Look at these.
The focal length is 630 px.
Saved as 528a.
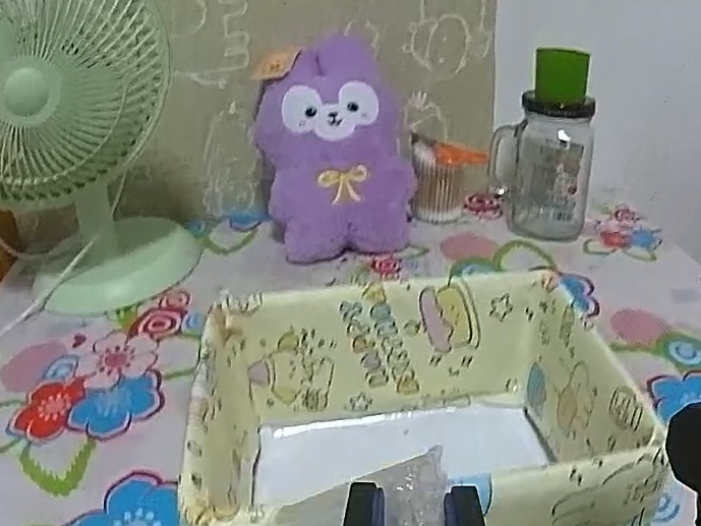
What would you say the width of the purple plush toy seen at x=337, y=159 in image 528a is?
approx. 134 millimeters

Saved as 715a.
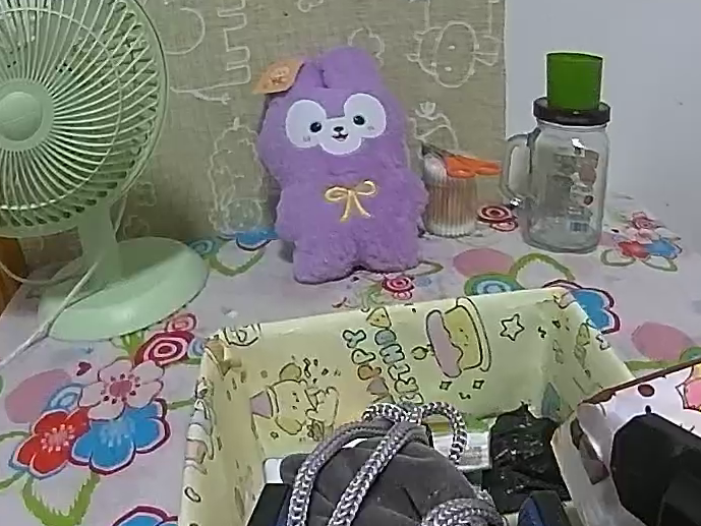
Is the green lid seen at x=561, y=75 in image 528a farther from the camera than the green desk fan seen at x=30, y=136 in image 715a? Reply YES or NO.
YES

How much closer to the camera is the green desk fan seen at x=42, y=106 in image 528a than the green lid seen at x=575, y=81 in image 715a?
143 millimeters

